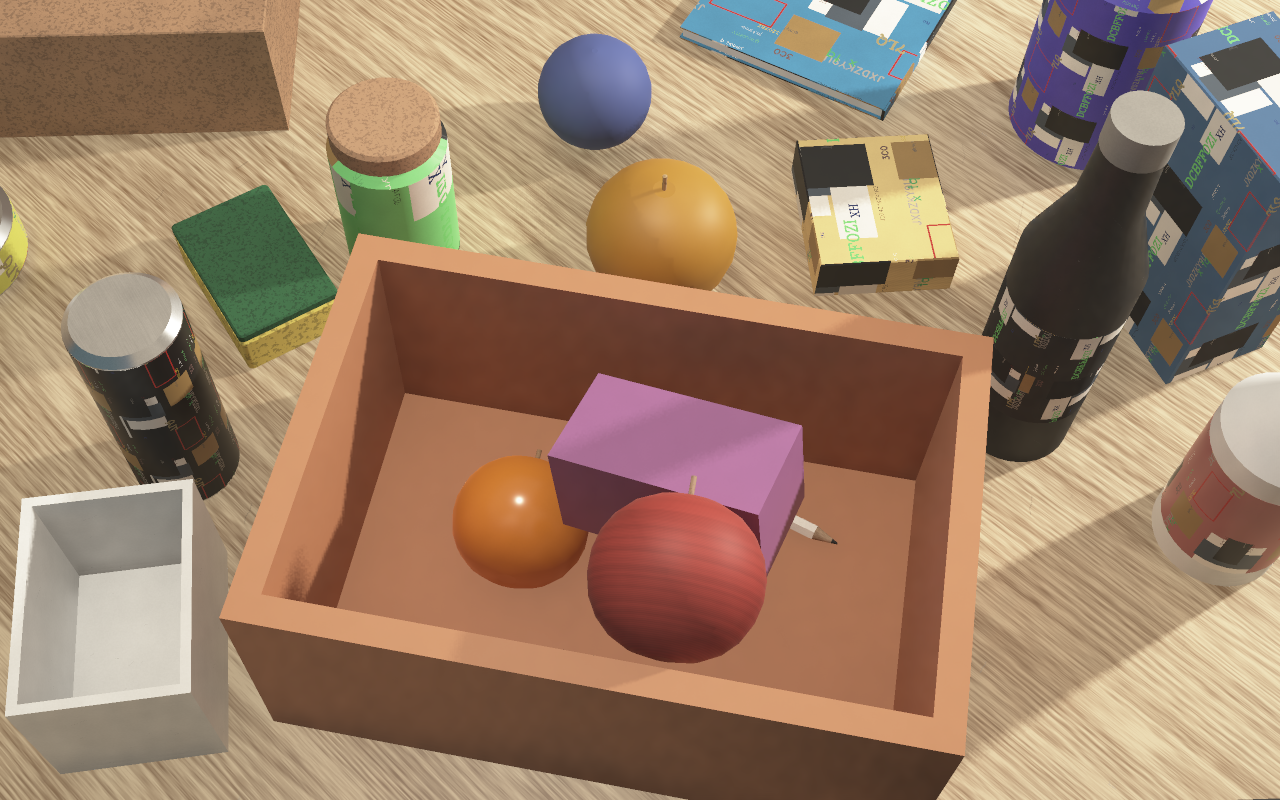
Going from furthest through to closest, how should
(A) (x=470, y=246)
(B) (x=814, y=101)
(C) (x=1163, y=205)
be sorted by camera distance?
(B) (x=814, y=101) > (A) (x=470, y=246) > (C) (x=1163, y=205)

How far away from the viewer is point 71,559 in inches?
28.22

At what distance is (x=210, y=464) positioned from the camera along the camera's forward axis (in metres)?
0.735

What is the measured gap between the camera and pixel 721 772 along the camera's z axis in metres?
0.643

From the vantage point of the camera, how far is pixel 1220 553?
0.724 metres

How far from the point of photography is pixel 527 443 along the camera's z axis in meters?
0.779

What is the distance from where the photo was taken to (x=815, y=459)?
773 mm

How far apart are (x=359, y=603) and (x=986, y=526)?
320 mm

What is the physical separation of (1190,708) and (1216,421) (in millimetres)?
141

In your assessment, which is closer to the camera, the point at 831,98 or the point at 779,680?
the point at 779,680

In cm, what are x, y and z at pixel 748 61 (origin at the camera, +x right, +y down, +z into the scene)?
(6.8, -21.2, 93.0)

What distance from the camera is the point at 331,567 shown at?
704 millimetres

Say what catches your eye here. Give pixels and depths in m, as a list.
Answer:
- box (873, 215): 0.832 m

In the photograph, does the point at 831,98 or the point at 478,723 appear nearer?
the point at 478,723

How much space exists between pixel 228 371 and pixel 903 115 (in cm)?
43.0

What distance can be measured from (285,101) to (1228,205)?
1.736 ft

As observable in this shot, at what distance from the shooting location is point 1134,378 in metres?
0.814

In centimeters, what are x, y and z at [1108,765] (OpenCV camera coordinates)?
(22.0, 17.2, 69.8)
